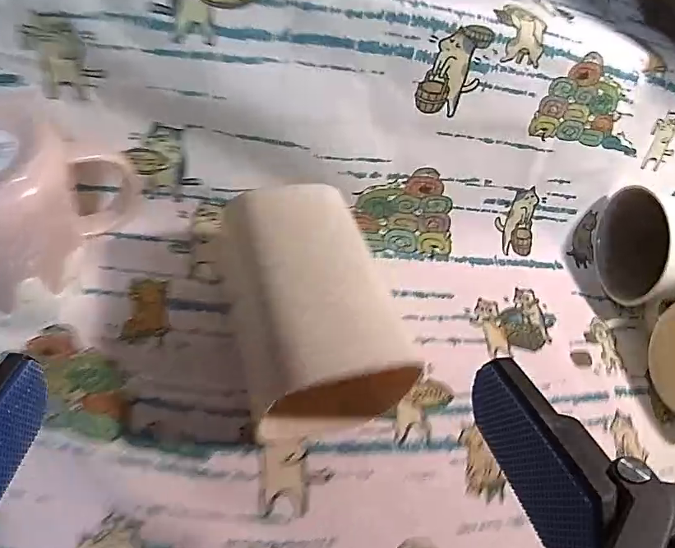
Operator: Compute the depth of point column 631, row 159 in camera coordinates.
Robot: around 320 millimeters
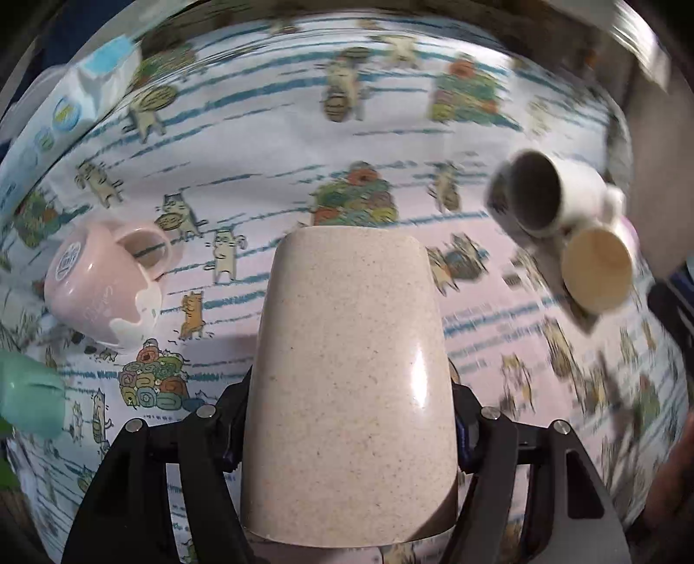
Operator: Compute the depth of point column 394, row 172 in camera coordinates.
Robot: around 206 millimeters
